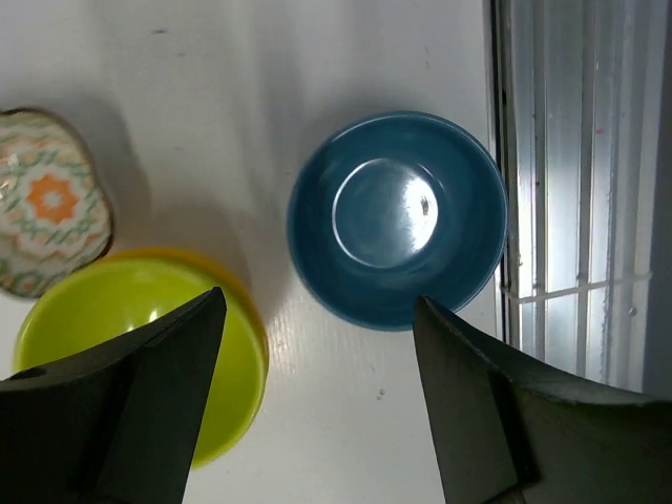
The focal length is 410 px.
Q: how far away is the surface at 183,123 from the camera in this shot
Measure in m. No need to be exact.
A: 0.24 m
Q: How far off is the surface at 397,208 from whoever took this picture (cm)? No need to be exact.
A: 25 cm
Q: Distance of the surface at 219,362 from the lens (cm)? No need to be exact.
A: 23 cm
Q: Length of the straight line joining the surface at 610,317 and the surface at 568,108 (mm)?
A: 144 mm
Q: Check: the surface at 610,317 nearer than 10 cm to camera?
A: no
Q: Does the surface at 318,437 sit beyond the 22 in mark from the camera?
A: no
